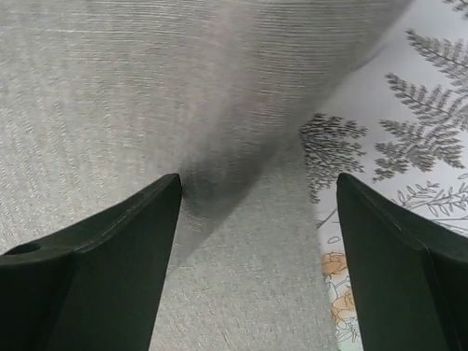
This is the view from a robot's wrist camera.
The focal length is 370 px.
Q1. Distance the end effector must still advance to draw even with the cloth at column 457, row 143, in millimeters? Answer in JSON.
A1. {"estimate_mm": 19}

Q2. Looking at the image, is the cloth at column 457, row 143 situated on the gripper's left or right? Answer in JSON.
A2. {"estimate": "right"}

